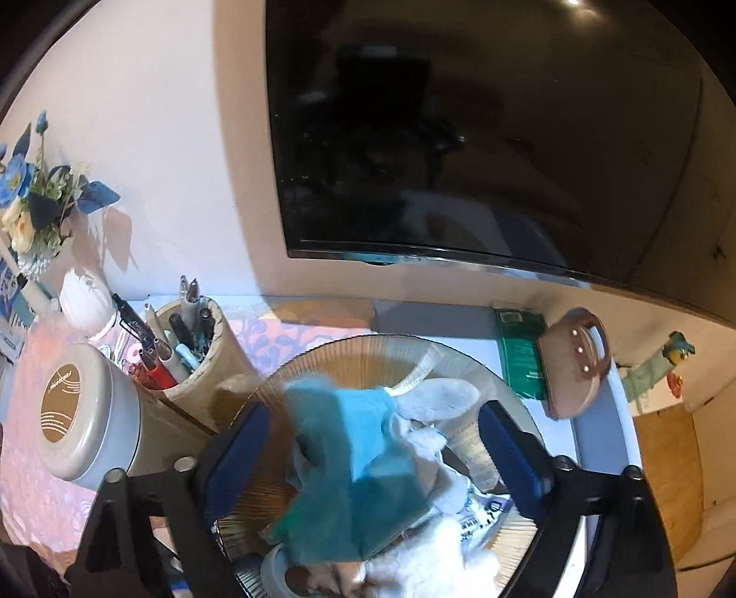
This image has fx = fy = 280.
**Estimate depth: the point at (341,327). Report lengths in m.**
about 0.339 m

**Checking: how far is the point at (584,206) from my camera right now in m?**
about 0.136 m

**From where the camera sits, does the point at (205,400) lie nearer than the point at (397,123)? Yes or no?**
no

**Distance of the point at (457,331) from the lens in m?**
about 0.359 m

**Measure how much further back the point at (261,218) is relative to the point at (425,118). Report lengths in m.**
about 0.165 m

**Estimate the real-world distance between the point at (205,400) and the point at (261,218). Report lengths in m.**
about 0.201 m

